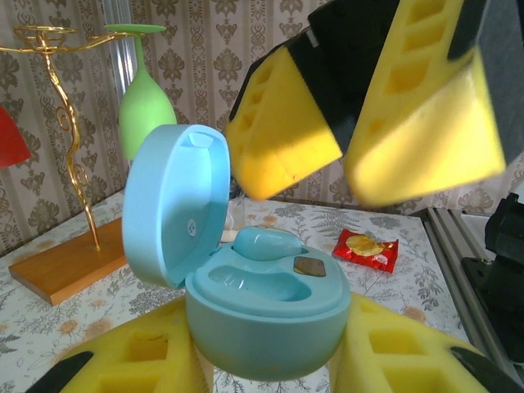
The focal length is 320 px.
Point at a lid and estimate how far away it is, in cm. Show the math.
Pixel: (172, 205)
Edge pixels: (162, 284), (188, 125)
Apparent span = sqrt((188 - 162)^2 + (284 - 125)^2) = 161 px
Actual span ≈ 3.6 cm
Depth = focal length * actual span / apparent span = 320 * 3.6 / 161 = 7.2 cm
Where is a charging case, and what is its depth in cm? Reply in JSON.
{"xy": [262, 319], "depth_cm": 5.9}
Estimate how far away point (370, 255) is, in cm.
50.7
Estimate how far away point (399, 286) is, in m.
0.465
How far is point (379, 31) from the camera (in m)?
0.125
